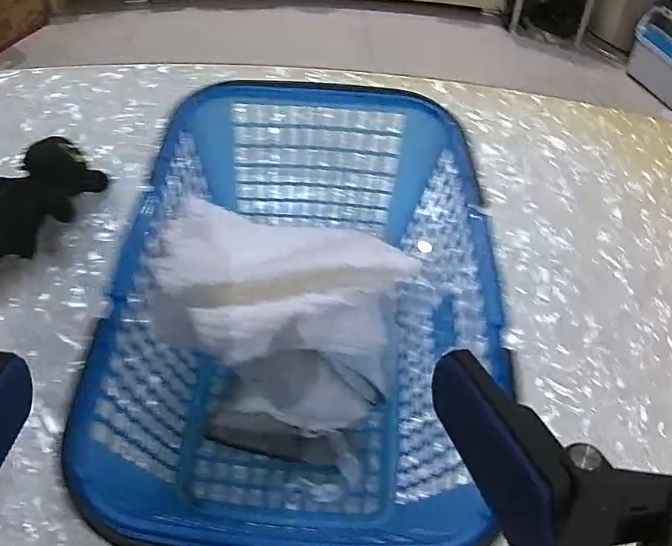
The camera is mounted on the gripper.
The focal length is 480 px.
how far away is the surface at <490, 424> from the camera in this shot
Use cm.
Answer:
9.0 cm.
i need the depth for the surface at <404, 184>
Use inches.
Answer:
12.8 in.
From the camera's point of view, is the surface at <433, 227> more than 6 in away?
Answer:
Yes.
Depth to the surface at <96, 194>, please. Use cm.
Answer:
38.5 cm.
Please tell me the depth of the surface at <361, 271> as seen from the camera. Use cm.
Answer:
22.9 cm.
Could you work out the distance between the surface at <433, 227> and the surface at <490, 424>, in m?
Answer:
0.220 m.
